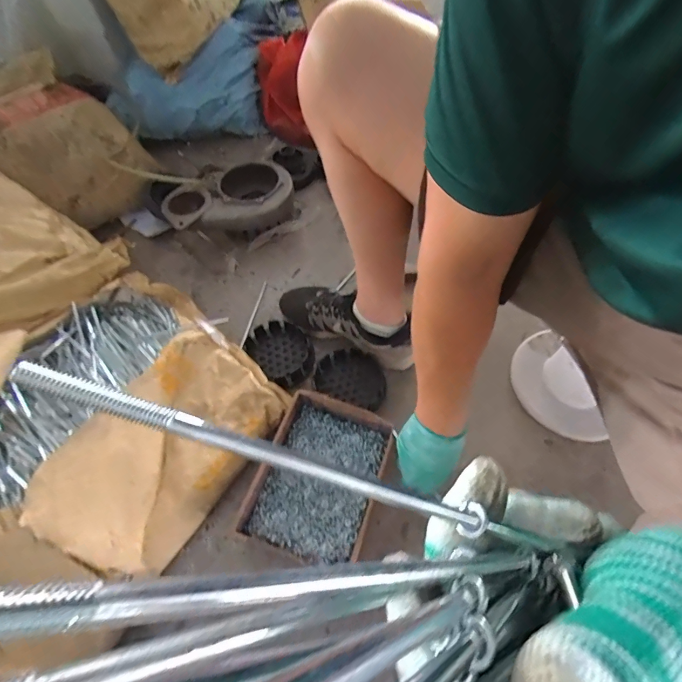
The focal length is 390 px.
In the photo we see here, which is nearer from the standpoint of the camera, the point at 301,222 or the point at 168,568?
the point at 168,568

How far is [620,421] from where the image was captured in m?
0.391

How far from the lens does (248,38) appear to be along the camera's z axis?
3.469 ft

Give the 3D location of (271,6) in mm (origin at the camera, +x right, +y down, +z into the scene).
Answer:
(-191, -914, 1056)

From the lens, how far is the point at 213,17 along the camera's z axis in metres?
0.921

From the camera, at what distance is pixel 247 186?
0.909 metres

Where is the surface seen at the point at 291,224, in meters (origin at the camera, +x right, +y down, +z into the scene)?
(-0.117, -0.276, 0.912)

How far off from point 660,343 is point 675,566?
289mm

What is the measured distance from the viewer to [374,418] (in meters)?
0.609

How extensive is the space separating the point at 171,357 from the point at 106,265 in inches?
10.08

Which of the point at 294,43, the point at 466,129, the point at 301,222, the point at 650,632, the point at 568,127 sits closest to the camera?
the point at 650,632

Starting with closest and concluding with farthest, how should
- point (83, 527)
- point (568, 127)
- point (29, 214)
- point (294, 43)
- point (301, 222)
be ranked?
1. point (568, 127)
2. point (83, 527)
3. point (29, 214)
4. point (301, 222)
5. point (294, 43)

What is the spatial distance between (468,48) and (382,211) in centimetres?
29.3

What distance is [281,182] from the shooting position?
83.9cm

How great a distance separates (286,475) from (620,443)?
1.464ft

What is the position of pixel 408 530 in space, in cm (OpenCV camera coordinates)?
(10.3, 28.9, 59.0)

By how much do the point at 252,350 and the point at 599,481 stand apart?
2.071 ft

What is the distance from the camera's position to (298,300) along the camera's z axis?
0.777 metres

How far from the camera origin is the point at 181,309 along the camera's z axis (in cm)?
72.5

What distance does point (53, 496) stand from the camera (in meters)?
0.495

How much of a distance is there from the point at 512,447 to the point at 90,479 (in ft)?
2.137

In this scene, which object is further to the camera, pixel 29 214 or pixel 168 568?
pixel 29 214

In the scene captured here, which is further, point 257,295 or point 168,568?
point 257,295
